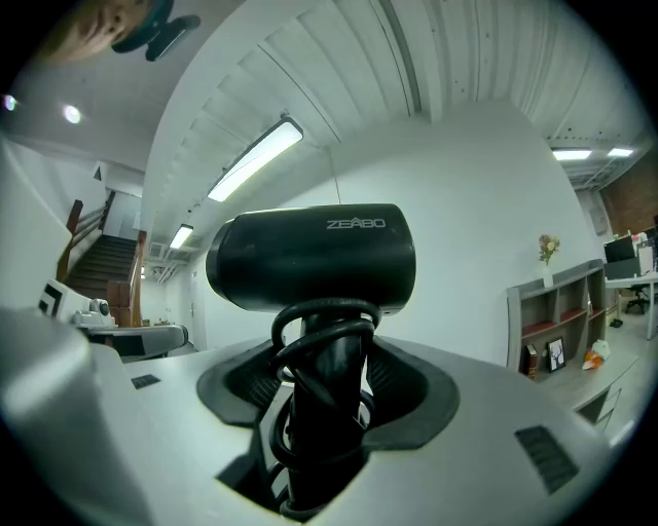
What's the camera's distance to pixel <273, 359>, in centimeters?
8.2 centimeters.
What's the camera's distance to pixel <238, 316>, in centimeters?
179.3 centimeters.
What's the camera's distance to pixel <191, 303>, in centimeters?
295.9 centimeters.
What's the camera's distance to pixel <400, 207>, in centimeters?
100.6 centimeters.
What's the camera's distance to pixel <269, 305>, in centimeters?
9.9 centimeters.
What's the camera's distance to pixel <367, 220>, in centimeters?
8.9 centimeters.
